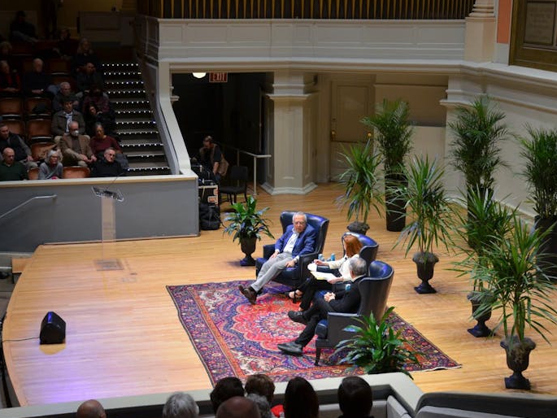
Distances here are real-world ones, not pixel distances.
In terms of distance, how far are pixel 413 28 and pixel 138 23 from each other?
4769 mm

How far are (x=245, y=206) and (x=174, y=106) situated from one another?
726 centimetres

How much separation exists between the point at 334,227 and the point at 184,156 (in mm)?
2257

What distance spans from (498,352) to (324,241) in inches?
110

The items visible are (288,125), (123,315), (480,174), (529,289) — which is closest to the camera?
(529,289)

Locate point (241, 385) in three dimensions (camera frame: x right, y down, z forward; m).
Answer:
(-0.18, 0.86, 4.27)

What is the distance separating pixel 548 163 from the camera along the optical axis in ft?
30.5

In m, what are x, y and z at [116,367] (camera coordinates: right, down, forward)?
(-1.36, 1.34, 7.37)

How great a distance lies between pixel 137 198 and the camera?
36.6 ft

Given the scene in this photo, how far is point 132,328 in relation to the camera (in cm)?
828

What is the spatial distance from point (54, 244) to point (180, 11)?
4261 millimetres

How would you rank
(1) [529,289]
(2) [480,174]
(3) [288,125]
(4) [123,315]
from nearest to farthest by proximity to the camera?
(1) [529,289], (4) [123,315], (2) [480,174], (3) [288,125]

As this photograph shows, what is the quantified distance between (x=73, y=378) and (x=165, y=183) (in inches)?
173

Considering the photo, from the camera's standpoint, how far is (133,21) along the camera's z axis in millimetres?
15406

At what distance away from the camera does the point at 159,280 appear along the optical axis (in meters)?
9.73

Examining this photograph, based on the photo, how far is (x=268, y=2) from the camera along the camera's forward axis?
1336 cm

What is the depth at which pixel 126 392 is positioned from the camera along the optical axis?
6922 millimetres

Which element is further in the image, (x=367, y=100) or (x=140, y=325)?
(x=367, y=100)

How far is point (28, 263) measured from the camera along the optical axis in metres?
10.2

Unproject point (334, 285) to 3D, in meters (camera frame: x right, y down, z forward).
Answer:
(0.50, 0.68, 7.85)

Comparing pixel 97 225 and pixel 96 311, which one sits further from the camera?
pixel 97 225

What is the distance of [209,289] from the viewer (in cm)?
941

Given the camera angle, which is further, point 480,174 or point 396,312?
point 480,174
